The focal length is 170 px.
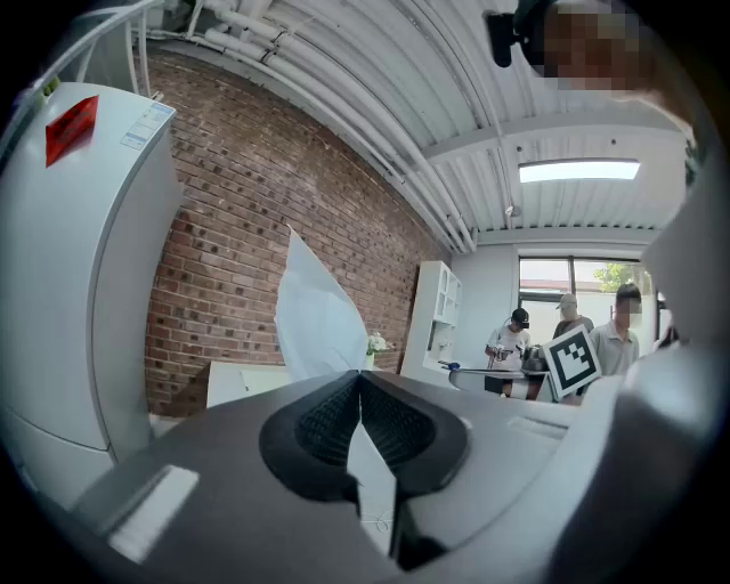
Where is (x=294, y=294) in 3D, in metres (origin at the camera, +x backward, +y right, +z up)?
(-0.123, -0.051, -0.004)

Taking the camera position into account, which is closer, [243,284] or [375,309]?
[243,284]

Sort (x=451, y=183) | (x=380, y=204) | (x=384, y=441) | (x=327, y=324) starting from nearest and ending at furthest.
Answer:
1. (x=384, y=441)
2. (x=327, y=324)
3. (x=380, y=204)
4. (x=451, y=183)

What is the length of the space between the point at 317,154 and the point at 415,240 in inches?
56.52

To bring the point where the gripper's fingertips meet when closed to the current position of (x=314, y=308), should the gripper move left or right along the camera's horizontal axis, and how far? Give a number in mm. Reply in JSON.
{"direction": "left", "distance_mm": 43}

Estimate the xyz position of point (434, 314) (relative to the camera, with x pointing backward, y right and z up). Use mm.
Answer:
(-1730, 749, -259)

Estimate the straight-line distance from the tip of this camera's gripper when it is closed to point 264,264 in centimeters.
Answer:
99.3

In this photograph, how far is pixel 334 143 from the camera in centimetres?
115.5

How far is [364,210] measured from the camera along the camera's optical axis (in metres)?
1.42

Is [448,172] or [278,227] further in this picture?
[448,172]

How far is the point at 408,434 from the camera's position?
0.207 ft

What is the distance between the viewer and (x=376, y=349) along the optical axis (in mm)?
1024

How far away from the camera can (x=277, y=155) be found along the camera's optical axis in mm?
871

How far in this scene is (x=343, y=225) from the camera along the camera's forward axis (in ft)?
4.17

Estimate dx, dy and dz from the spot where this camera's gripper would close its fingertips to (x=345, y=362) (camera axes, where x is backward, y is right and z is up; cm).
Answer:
(-0.7, -2.1, 0.2)

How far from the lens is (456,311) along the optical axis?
235.6cm

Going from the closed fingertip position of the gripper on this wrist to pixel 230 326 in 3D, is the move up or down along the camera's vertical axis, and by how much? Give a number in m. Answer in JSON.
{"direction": "down", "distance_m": 0.146}

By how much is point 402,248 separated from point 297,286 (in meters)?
1.82

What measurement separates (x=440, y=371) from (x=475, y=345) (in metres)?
1.16

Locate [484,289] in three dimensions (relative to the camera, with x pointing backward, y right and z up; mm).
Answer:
(-2451, 1960, 9)

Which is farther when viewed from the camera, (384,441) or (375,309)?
(375,309)

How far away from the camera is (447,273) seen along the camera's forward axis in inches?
77.22

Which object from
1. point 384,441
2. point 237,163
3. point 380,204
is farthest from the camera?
point 380,204

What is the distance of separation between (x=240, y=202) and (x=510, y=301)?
3321mm

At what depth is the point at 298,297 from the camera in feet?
0.40

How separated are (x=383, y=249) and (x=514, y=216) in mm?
2133

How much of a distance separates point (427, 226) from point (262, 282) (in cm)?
217.1
